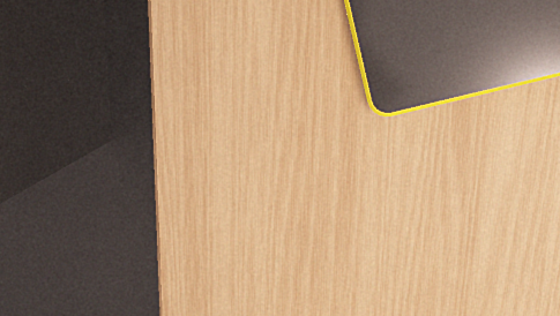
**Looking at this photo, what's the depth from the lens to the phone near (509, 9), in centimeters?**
28.8

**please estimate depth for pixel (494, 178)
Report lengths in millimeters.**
315

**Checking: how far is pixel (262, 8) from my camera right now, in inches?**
12.1

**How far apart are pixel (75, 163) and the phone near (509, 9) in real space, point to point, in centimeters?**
110.2

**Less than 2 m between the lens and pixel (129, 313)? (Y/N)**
Y

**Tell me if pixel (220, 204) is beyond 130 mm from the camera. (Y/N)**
Y

